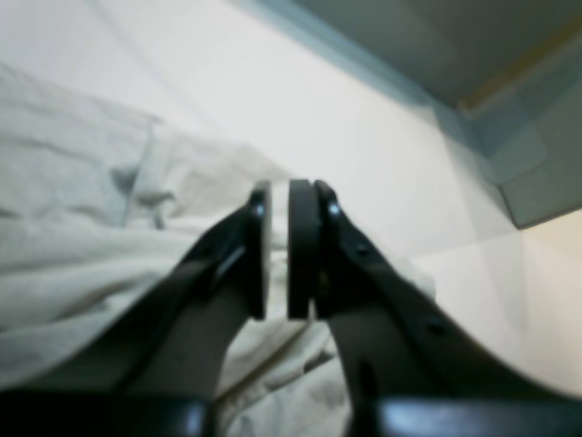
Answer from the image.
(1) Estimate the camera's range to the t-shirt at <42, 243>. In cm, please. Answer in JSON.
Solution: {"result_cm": 20.7}
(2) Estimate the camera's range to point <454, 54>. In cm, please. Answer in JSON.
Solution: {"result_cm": 66.2}
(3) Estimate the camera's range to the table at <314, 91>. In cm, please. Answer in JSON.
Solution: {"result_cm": 46.7}
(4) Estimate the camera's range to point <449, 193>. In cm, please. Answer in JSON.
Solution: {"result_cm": 54.7}
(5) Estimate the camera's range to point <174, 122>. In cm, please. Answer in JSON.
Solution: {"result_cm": 30.9}
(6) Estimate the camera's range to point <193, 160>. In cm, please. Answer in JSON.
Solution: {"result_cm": 30.0}
